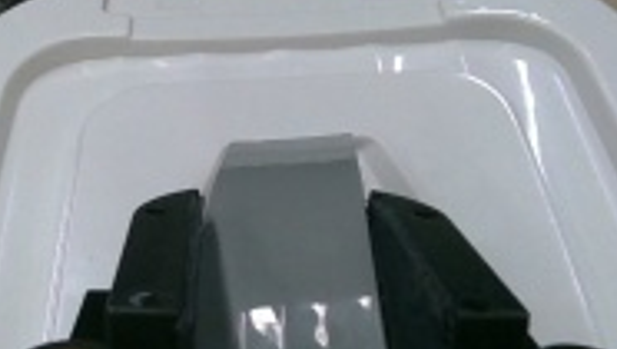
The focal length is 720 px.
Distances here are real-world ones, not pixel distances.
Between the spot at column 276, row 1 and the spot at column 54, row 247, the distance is 9 cm.
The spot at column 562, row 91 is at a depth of 18 cm.
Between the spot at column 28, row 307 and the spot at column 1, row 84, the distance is 7 cm.
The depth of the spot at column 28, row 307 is 11 cm.
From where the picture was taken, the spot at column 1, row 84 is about 16 cm away.
